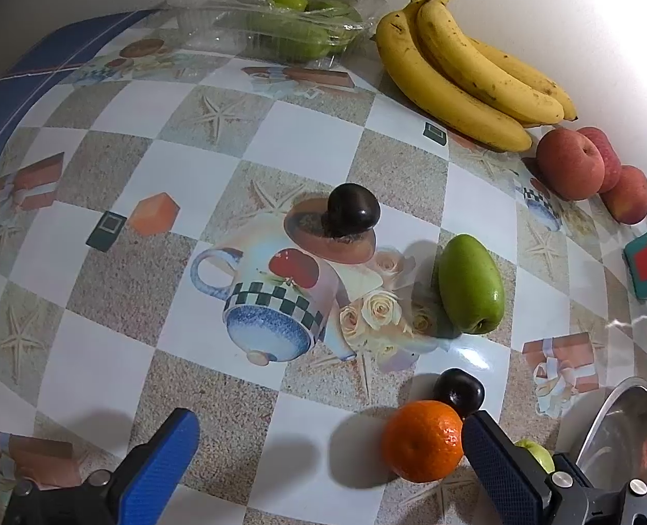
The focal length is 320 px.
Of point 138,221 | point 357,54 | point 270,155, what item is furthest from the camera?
point 357,54

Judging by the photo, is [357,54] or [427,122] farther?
[357,54]

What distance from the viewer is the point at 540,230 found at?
219 mm

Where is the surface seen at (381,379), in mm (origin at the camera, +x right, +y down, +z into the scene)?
(30, 60, 153)

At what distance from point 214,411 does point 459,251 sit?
0.494 ft

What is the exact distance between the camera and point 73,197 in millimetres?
161

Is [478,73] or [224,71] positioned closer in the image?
[478,73]

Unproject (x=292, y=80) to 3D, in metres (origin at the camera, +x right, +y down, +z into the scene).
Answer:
(-0.026, -0.153, 0.231)

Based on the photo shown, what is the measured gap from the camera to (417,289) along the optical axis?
0.176 m

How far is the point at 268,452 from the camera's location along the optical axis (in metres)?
0.129

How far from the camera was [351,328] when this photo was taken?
0.525ft

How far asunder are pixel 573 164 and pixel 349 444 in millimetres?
295

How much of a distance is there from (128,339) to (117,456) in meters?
0.062

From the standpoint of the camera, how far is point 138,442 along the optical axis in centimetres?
11.7

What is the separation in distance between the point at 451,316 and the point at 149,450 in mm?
152

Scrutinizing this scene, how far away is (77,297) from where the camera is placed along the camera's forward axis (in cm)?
13.9

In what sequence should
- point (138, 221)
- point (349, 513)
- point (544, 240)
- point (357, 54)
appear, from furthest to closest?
1. point (357, 54)
2. point (544, 240)
3. point (138, 221)
4. point (349, 513)

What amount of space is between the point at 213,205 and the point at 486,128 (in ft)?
0.724

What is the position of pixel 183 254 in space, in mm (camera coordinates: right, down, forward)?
(-75, -7, 160)

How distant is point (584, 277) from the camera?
21.5 cm

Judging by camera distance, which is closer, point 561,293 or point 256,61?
point 561,293

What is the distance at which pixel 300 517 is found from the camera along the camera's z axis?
0.117 meters

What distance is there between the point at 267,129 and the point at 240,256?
97 millimetres
